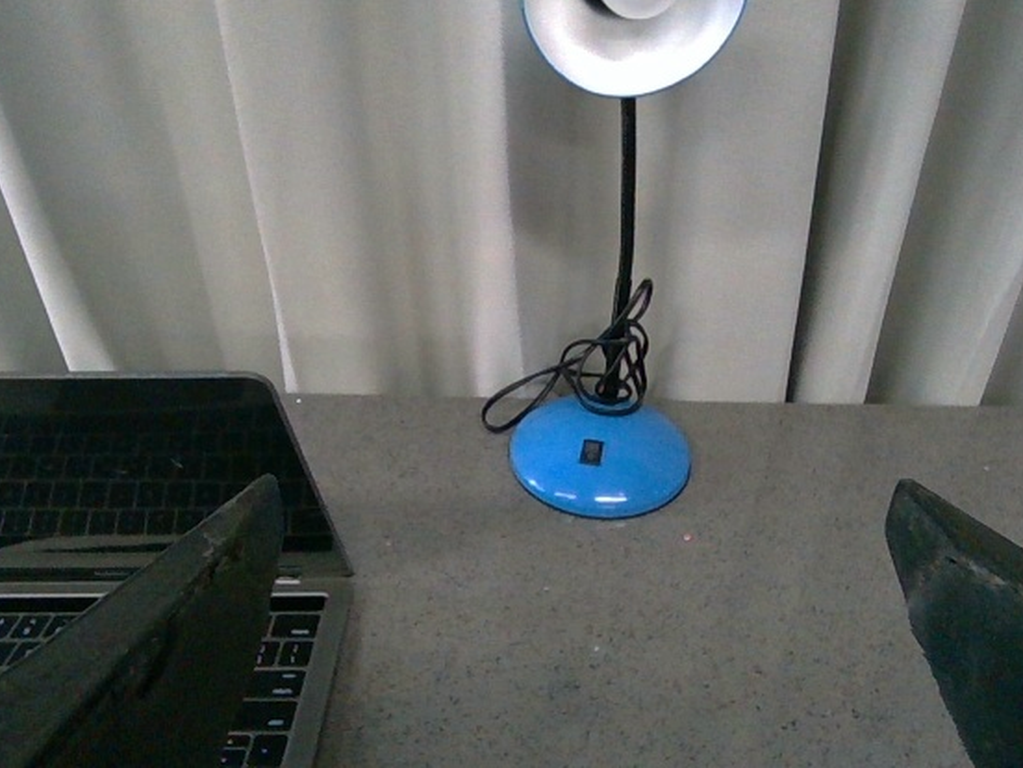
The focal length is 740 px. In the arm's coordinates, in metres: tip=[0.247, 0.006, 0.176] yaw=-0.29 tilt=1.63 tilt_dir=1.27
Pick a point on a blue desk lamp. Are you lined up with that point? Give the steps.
Blue desk lamp: at (603, 455)
Where the gripper would land if lowered straight down: below the image
Error right in the image ≈ 0.053 m
Error up in the image ≈ 0.356 m
Image right, in the arm's axes = (cos(yaw), sin(yaw)) = (cos(-0.29), sin(-0.29)) = (0.958, -0.286)
Image up, in the arm's axes = (-sin(yaw), cos(yaw)) = (0.286, 0.958)
Move = error right × image right + error up × image up = 0.053 × (0.958, -0.286) + 0.356 × (0.286, 0.958) = (0.153, 0.326) m
New position = tip + move = (0.247, 0.006) + (0.153, 0.326) = (0.400, 0.332) m
Distance to move = √(0.153² + 0.326²) = 0.360 m
Lined up (within 0.02 m)? 0.360 ≥ 0.02, so no
